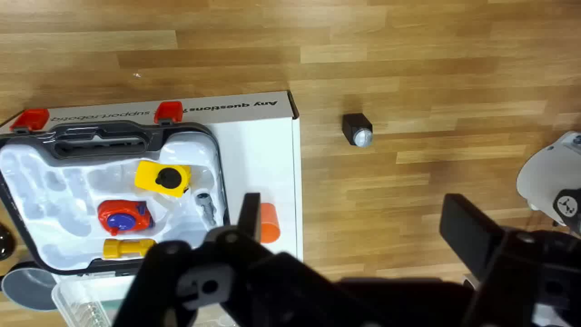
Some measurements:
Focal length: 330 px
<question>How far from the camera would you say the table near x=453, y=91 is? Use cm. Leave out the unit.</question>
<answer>57.1</answer>
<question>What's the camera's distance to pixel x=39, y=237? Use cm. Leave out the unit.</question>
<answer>45.3</answer>
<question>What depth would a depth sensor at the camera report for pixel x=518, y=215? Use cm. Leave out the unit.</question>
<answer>75.2</answer>
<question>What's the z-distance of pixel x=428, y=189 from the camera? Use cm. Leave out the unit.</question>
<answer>68.0</answer>
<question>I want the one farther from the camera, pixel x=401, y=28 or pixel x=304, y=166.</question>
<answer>pixel x=304, y=166</answer>
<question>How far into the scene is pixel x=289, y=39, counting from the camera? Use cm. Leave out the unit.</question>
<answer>49.8</answer>
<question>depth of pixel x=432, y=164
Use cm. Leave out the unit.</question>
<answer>64.7</answer>
